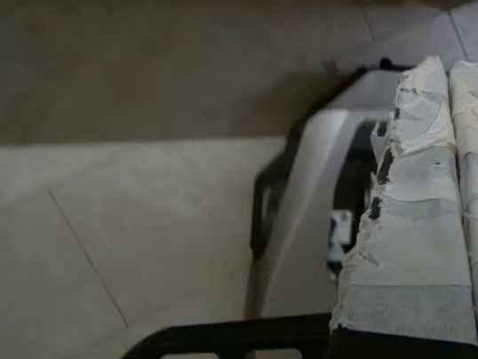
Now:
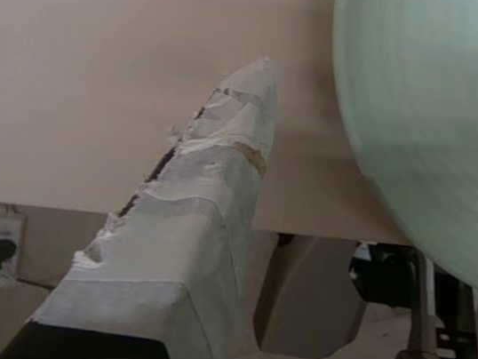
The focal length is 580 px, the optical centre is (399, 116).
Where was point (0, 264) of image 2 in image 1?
out of view
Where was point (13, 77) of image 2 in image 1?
out of view
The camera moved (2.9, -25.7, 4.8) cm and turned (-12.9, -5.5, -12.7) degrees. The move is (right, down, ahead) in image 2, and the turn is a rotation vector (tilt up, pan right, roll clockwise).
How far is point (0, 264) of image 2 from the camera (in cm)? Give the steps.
Match in image 1: out of view, so can't triangulate
Depth by eye ≈ 116.6 cm
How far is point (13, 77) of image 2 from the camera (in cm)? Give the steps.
Match in image 1: out of view, so can't triangulate
Depth by eye ≈ 18.2 cm
